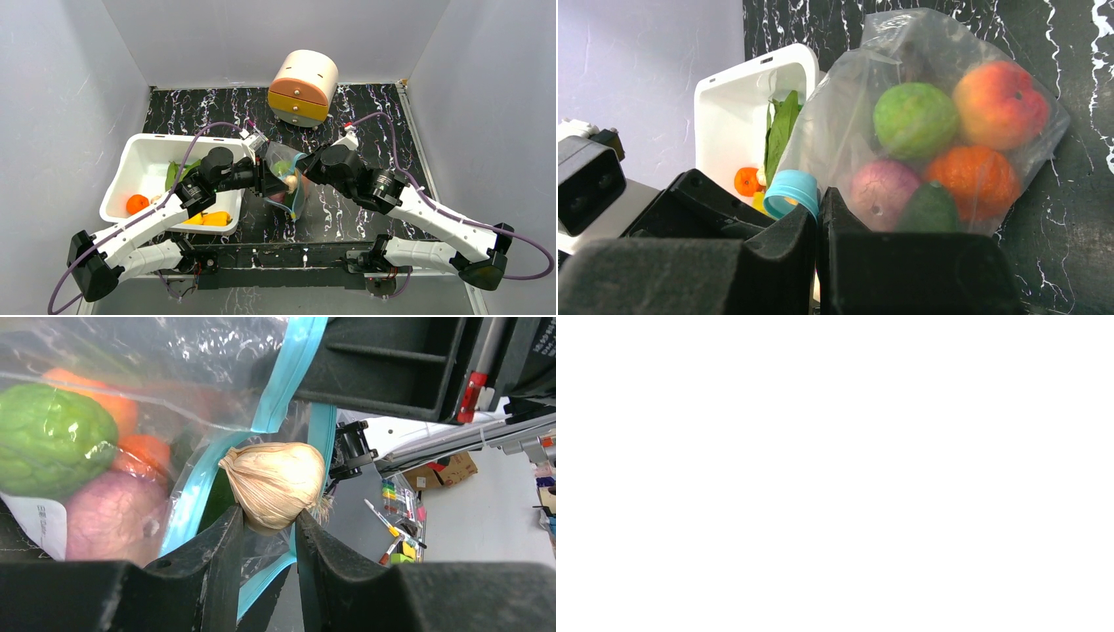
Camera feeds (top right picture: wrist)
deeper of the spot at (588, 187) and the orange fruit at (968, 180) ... the orange fruit at (968, 180)
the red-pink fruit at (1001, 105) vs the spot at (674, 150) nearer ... the red-pink fruit at (1001, 105)
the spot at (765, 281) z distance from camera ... 1.9 inches
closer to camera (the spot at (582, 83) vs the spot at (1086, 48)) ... the spot at (1086, 48)
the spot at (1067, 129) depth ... 10.9 inches
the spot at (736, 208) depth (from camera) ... 8.1 inches
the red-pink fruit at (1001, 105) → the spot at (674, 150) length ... 26.9 inches
